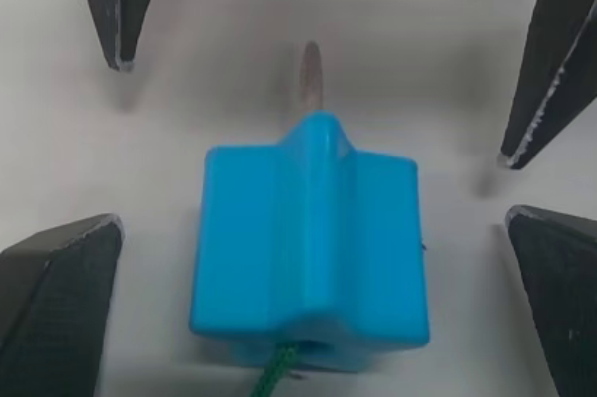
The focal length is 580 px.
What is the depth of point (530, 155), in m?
0.096
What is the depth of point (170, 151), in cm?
11.3
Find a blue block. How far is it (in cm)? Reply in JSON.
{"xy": [311, 248], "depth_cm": 7.5}
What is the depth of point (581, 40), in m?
0.085
